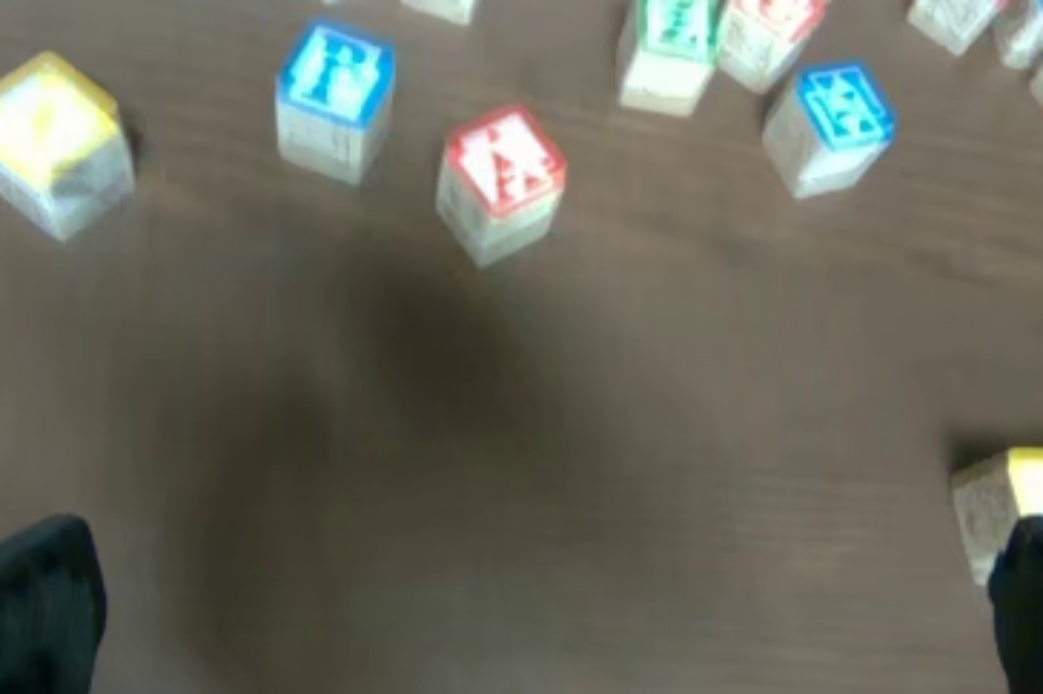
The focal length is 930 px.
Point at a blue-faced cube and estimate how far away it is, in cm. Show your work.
Location: (829, 130)
Edge pixels: (775, 160), (881, 97)
Apparent size = √((881 − 775)² + (160 − 97)²) = 123 px
Physical size ≈ 4.4 cm
Distance = focal length × physical size ÷ apparent size = 930 × 4.4 ÷ 123 = 33.3 cm
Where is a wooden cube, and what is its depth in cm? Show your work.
Location: (47, 127)
Edge pixels: (6, 78), (102, 210)
Apparent size = √((102 − 6)² + (210 − 78)²) = 163 px
Physical size ≈ 4.6 cm
Distance = focal length × physical size ÷ apparent size = 930 × 4.6 ÷ 163 = 26.2 cm
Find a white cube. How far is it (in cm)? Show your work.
Location: (505, 164)
Edge pixels: (445, 217), (558, 149)
Apparent size = √((558 − 445)² + (217 − 149)²) = 132 px
Physical size ≈ 4.2 cm
Distance = focal length × physical size ÷ apparent size = 930 × 4.2 ÷ 132 = 29.6 cm
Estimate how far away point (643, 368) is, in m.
0.300
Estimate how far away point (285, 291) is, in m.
0.289
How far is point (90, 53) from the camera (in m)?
0.318
